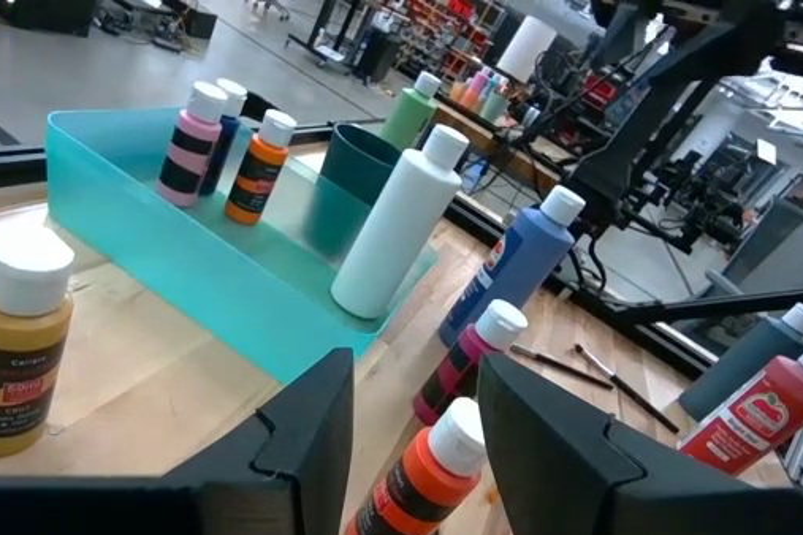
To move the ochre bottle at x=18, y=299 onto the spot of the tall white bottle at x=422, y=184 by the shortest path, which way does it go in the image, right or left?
right

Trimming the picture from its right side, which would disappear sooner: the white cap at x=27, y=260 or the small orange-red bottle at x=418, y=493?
the small orange-red bottle

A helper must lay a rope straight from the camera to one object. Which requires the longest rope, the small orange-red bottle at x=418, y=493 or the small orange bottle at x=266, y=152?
the small orange bottle

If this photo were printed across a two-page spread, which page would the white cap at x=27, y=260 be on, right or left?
left

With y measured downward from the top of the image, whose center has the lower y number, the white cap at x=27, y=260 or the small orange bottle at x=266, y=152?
the small orange bottle

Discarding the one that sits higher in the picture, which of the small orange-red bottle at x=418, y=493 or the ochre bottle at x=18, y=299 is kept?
the small orange-red bottle

